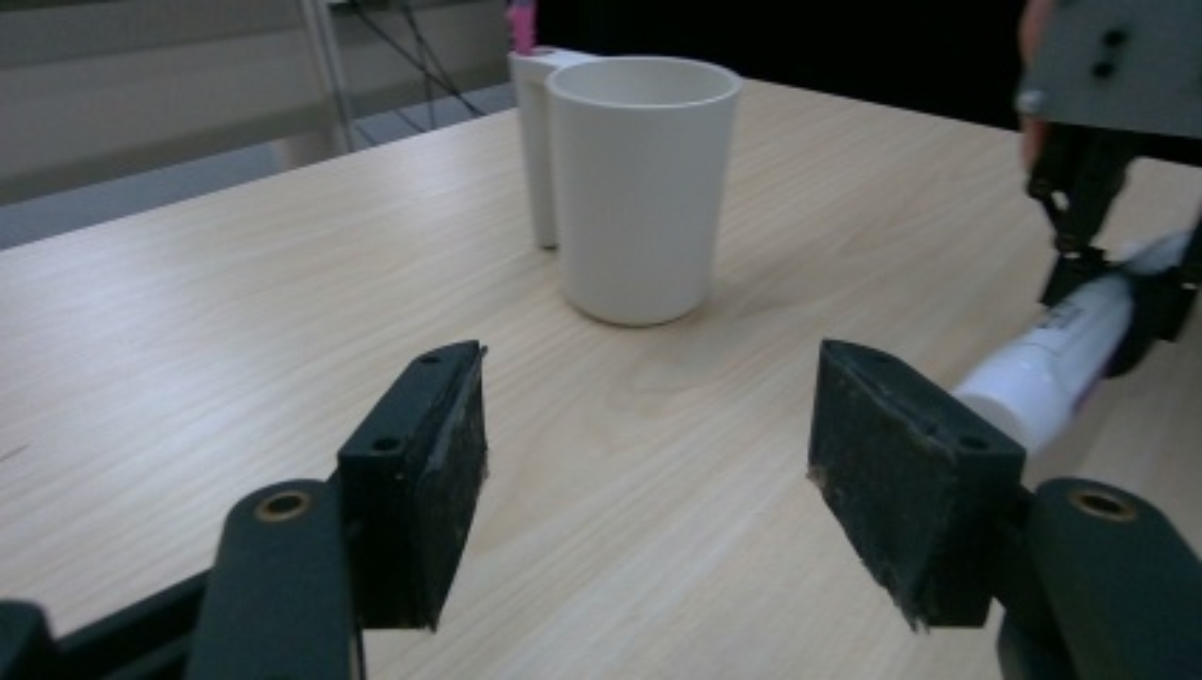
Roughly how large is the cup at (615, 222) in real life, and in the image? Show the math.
Real size ≈ 11.7 cm
Edges: (609, 320), (627, 57)
Apparent size = sqrt((627 - 609)^2 + (320 - 57)^2) = 264 px
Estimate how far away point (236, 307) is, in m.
0.29
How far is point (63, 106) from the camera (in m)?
1.25
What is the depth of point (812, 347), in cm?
26.4
